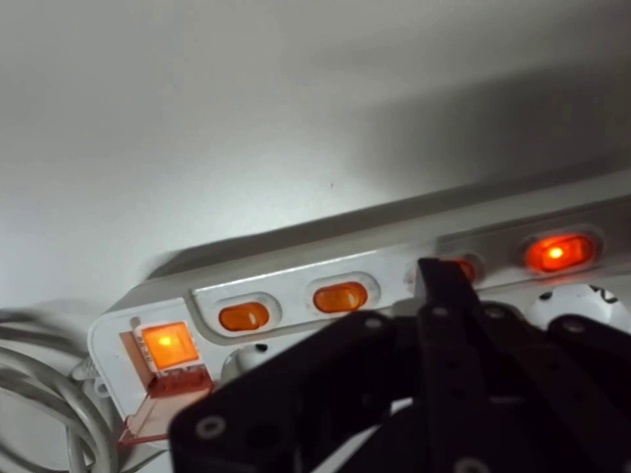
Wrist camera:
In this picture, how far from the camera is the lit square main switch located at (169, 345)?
21.4 centimetres
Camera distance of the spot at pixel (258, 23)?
19.7 centimetres
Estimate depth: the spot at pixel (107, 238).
24.5 centimetres
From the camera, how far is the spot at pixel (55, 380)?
25.8 centimetres
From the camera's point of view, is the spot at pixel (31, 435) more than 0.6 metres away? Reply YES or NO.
NO
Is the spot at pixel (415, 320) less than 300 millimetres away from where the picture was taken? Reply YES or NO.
YES
